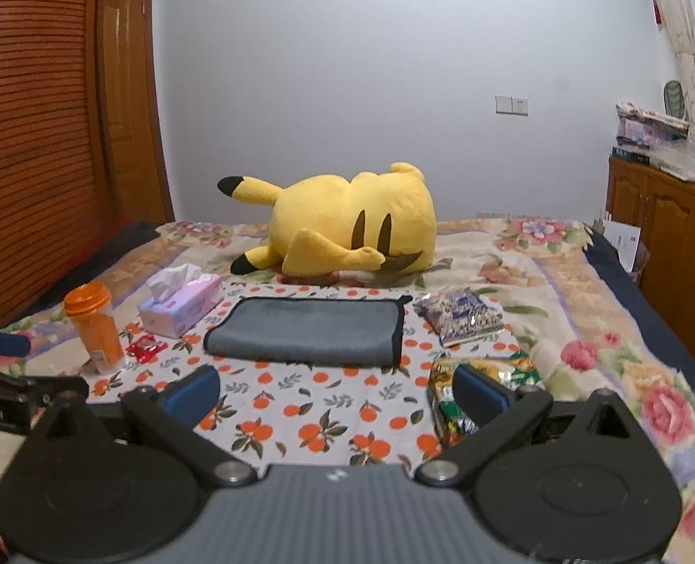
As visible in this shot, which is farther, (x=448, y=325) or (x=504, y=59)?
(x=504, y=59)

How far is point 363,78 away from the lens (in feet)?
5.041

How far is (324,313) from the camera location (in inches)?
23.49

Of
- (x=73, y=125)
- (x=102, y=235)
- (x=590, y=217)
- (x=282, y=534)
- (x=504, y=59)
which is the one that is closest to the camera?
(x=282, y=534)

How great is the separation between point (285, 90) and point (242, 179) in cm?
112.1

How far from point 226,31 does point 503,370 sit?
2.047m

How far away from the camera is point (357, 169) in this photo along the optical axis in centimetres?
174.9

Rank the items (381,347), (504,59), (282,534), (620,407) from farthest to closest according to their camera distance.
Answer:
(504,59), (381,347), (620,407), (282,534)

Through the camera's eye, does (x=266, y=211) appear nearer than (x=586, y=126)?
No

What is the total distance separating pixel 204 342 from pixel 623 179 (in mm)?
1885

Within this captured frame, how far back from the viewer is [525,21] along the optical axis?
122.9 centimetres

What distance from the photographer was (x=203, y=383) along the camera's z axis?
4.27 inches

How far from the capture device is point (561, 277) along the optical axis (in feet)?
2.367

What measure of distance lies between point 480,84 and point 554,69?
42.4cm

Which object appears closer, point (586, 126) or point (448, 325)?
point (448, 325)

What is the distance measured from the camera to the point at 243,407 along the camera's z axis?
1.345 ft

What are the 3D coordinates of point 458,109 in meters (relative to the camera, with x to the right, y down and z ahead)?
(0.547, -0.842, 1.521)

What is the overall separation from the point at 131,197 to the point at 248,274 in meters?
1.306

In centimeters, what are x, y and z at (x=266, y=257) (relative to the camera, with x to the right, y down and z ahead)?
(-20.0, -6.1, 85.9)

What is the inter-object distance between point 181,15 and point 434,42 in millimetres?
1462

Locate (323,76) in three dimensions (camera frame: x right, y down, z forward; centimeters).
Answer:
(-11.3, -103.7, 156.0)

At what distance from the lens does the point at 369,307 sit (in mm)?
606

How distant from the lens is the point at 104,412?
74 mm
